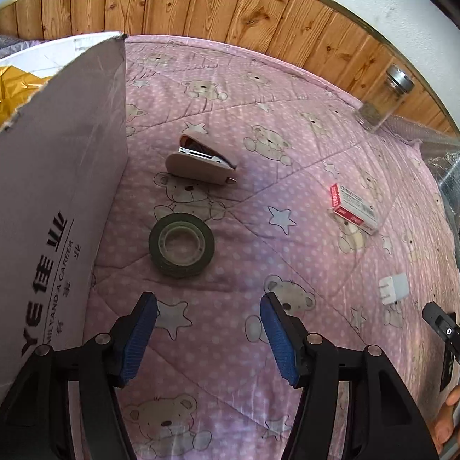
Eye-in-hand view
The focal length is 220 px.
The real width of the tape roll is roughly 47 mm.
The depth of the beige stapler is 170 mm.
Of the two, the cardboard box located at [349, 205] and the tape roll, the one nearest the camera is the tape roll.
